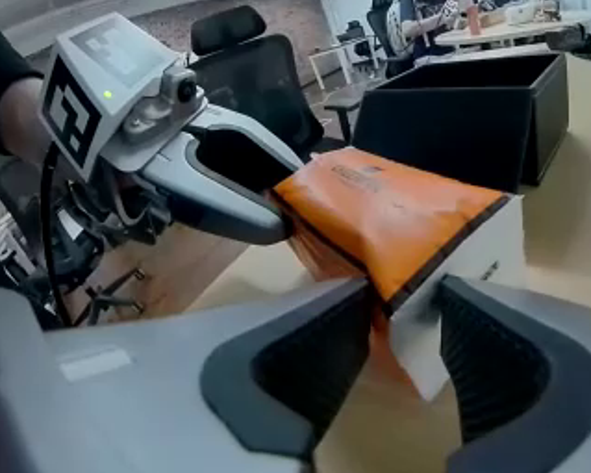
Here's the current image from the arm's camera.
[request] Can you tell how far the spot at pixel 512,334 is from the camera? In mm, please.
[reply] It's 62 mm away.
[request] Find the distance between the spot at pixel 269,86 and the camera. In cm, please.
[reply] 122.2 cm or so.
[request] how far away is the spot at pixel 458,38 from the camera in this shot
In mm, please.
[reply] Looks like 962 mm.
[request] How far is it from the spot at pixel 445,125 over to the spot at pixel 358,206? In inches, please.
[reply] Close to 5.4 in.
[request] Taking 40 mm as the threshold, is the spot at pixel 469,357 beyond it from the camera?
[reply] yes
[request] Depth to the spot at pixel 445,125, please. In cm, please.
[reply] 19.5 cm.
